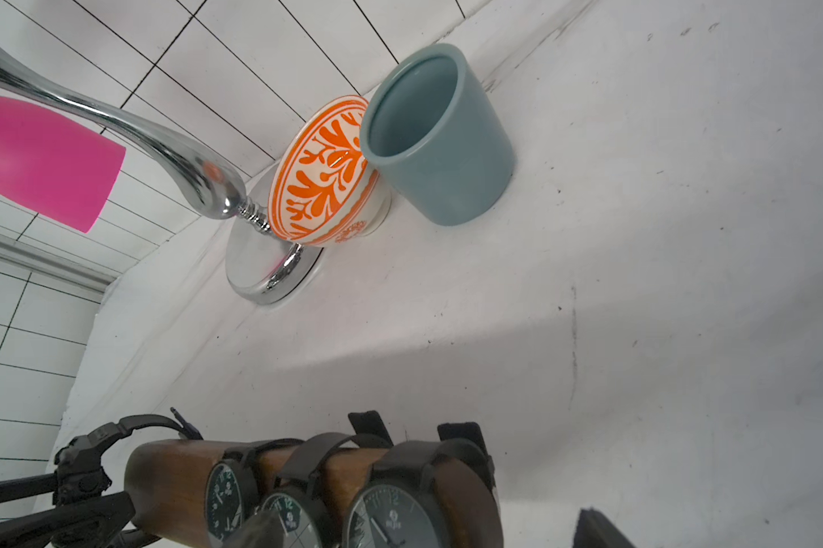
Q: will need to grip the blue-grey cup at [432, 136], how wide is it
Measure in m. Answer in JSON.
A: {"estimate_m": 0.073}
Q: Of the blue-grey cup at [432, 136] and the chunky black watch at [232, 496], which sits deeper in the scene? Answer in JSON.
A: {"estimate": "blue-grey cup"}
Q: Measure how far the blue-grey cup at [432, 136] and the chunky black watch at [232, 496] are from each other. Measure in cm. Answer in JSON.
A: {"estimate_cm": 18.8}
